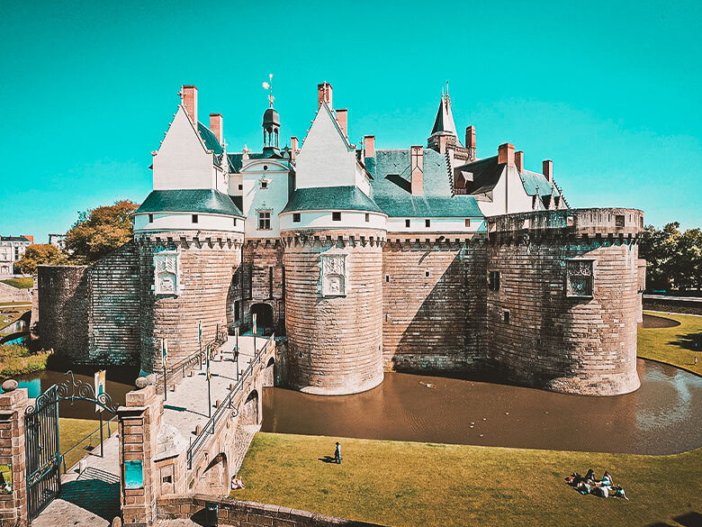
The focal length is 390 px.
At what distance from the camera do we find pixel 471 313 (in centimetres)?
2677

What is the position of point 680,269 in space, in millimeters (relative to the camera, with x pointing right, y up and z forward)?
(43615, -807, 50729)

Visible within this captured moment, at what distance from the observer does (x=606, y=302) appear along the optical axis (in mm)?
22078

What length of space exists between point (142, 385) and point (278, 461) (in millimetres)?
7917

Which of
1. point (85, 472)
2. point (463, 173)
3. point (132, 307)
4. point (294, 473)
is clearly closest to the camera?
point (85, 472)

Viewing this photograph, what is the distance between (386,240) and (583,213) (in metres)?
11.7

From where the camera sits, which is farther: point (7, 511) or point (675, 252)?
point (675, 252)

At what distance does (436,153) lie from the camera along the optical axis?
29637 mm

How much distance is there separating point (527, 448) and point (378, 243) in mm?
13257

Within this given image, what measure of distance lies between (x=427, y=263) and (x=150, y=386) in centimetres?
2000

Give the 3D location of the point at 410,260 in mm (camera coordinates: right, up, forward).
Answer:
(4131, 200, 26542)

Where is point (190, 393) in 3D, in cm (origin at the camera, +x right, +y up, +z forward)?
(-695, -560, 1674)

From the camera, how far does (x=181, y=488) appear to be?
1062cm

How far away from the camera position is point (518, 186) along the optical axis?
2937cm

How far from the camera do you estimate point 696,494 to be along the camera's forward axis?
43.7ft

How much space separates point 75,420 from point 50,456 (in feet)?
34.6

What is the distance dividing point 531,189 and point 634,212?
1687 centimetres

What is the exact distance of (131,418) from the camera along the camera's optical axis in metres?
9.39

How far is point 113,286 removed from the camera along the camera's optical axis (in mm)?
27088

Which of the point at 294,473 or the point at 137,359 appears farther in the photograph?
the point at 137,359

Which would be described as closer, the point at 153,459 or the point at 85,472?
the point at 153,459

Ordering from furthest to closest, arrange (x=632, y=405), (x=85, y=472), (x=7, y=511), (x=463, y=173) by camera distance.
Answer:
(x=463, y=173) > (x=632, y=405) > (x=85, y=472) > (x=7, y=511)

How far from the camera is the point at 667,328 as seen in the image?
3716cm
